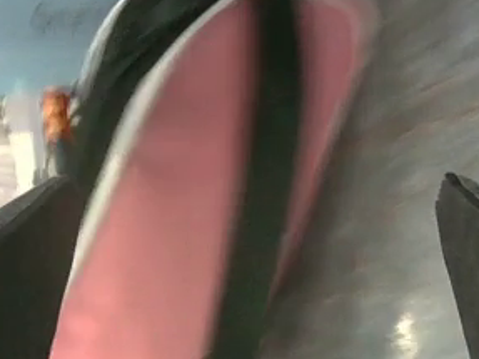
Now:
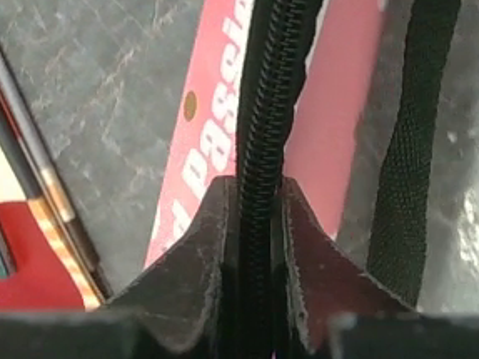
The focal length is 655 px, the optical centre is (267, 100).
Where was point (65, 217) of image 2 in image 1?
hidden
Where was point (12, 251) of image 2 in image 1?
hidden
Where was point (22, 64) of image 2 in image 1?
hidden
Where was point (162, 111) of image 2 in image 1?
hidden
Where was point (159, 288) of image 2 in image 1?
on the gripper
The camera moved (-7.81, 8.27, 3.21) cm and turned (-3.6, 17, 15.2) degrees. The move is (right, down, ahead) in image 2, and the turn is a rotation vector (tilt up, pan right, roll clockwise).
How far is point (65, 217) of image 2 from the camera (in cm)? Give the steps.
In image 1: hidden, so can't triangulate
Depth by eye ≈ 33.2 cm
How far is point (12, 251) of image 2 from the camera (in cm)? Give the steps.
In image 1: hidden, so can't triangulate
Depth by eye ≈ 36.8 cm
